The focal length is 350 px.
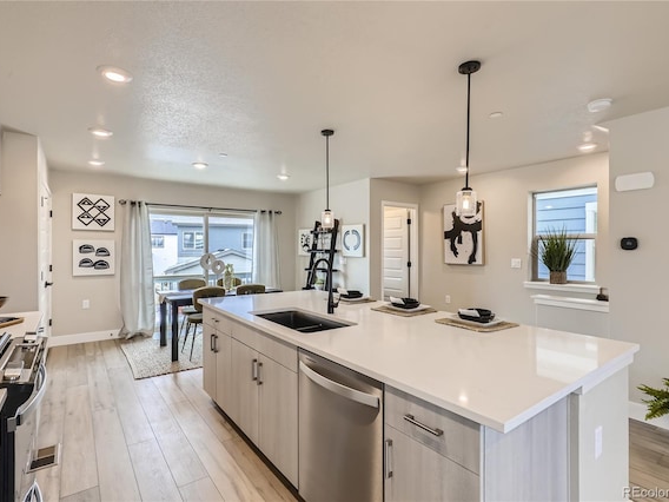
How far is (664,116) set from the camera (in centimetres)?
275

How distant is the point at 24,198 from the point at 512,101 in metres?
4.06

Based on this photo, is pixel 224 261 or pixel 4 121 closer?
pixel 4 121

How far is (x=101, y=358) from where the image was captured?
414 centimetres

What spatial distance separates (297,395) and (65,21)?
2.11m

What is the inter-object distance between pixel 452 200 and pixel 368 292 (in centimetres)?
194

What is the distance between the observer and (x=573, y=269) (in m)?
4.27

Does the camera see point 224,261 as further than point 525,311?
Yes

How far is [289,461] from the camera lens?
188cm

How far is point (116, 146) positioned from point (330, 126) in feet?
7.54

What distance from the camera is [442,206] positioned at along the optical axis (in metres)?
5.61

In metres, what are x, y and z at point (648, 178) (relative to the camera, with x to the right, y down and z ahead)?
(2.43, -0.56, 2.80)

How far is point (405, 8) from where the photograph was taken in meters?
1.54

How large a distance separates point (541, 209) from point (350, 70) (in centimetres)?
362

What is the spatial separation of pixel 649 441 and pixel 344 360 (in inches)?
103

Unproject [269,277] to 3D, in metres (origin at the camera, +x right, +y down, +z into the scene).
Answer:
(-1.23, 0.50, 6.49)

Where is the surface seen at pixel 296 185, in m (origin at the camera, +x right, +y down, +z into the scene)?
(-0.66, -1.11, 5.87)

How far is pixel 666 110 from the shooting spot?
2.73 m

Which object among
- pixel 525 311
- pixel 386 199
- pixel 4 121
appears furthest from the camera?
pixel 386 199

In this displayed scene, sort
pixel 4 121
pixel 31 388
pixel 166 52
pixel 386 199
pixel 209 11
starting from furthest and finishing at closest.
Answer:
pixel 386 199 > pixel 4 121 > pixel 166 52 > pixel 209 11 > pixel 31 388

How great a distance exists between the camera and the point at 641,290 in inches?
112

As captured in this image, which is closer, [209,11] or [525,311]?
[209,11]

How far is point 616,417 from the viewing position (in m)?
1.62
